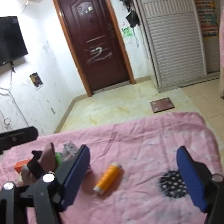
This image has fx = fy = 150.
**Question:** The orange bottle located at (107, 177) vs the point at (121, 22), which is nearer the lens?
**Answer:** The orange bottle located at (107, 177)

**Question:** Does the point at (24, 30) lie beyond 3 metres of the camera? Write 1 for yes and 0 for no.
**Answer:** 0

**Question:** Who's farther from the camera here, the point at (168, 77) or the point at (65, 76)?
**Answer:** The point at (65, 76)

